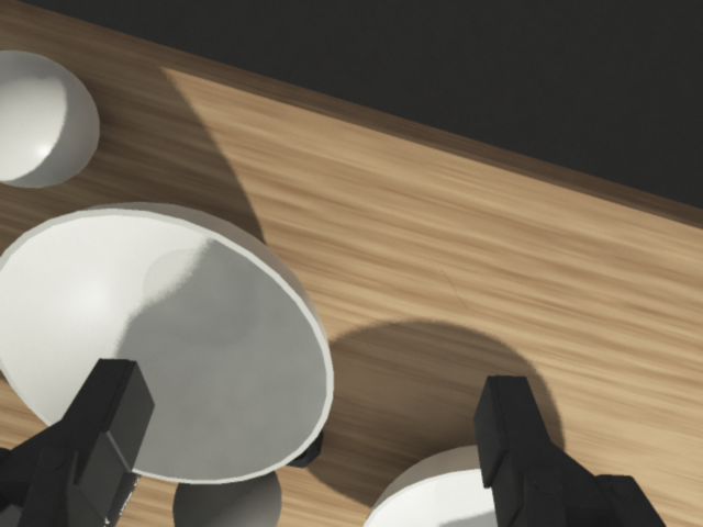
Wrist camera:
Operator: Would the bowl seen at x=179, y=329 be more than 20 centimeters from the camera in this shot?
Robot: Yes.
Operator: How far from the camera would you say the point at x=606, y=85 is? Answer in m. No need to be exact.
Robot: Roughly 1.06 meters.
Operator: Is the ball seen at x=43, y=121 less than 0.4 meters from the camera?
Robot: Yes.
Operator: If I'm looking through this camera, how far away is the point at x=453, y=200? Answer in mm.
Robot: Roughly 258 millimeters.
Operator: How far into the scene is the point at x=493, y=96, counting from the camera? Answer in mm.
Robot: Roughly 1091 millimeters.
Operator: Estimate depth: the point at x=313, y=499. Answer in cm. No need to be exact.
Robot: Roughly 39 centimeters.
